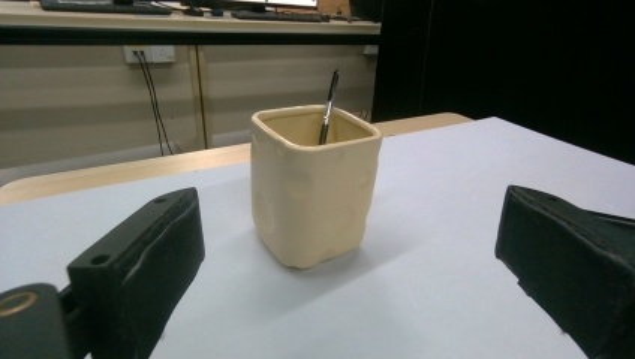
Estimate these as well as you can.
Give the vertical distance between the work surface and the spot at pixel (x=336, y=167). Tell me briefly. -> Its height is 0.095 metres.
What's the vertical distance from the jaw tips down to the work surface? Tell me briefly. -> I'd estimate 0.132 metres.
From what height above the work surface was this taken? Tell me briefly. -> The camera is at 0.194 metres.
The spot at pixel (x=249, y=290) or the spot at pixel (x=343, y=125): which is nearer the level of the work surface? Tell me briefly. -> The spot at pixel (x=249, y=290) is lower.
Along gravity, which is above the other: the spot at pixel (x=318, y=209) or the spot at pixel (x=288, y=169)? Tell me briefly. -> It's the spot at pixel (x=288, y=169).
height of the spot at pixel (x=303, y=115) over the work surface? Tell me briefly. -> It's 0.103 metres up.
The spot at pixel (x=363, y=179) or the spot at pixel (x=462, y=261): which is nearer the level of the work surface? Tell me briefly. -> The spot at pixel (x=462, y=261) is lower.
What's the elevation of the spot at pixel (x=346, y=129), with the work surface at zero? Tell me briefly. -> It's 0.097 metres up.
